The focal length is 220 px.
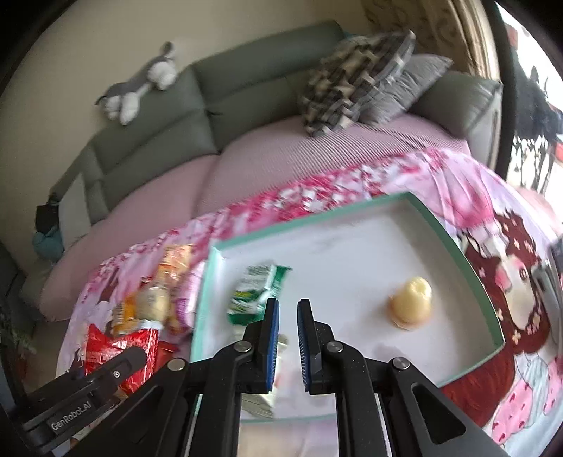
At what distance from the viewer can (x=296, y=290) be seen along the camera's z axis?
24.4cm

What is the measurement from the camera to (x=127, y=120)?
2.418 ft

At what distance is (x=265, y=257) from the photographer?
0.297 meters

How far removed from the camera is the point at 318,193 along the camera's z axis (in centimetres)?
35.8

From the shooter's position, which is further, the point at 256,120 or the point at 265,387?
the point at 256,120

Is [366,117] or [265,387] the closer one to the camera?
[265,387]

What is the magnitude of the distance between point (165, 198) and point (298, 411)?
72.6cm

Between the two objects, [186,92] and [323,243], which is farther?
[186,92]

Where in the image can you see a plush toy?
(140, 83)

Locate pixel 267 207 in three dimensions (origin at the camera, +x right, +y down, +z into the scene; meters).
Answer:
(-0.031, -0.071, 0.373)

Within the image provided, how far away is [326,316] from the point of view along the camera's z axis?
21.1 centimetres

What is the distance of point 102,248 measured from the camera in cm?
58.9

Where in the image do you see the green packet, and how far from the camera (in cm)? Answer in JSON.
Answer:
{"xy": [256, 291], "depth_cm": 22.8}

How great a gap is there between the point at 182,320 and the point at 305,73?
3.349 ft

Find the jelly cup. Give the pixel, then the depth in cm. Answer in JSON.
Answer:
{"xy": [412, 306], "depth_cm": 15.9}

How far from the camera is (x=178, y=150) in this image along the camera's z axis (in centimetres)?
86.0

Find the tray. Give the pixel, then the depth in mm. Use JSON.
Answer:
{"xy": [351, 252], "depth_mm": 255}

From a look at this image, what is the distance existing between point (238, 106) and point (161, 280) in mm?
842

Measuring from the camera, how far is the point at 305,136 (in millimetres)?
526

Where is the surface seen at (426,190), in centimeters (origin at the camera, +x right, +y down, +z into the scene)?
(22.7, -9.4, 28.6)

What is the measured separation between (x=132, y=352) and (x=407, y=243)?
11.89 inches
